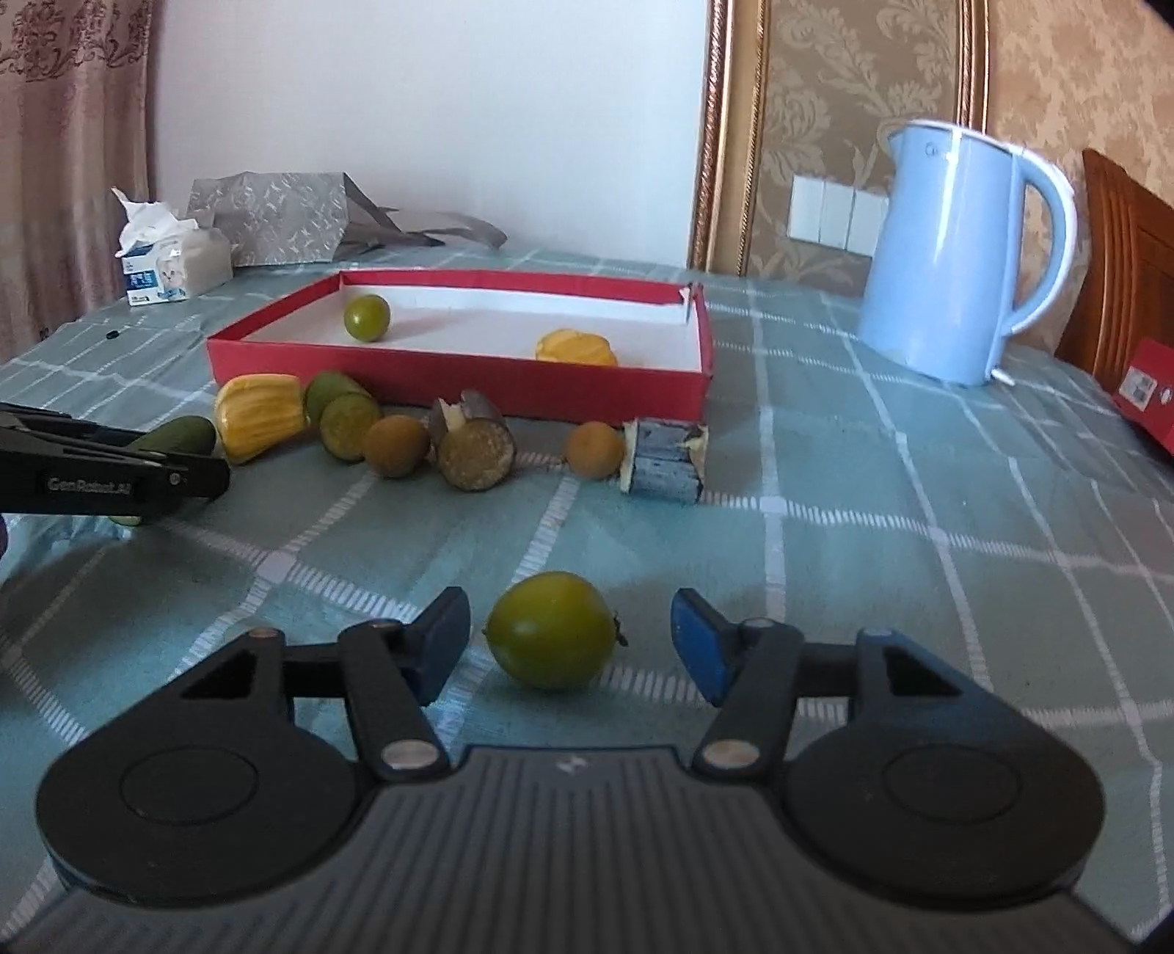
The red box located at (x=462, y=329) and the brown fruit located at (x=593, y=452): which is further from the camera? the red box
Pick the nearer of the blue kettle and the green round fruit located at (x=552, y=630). the green round fruit
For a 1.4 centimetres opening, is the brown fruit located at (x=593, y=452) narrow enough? no
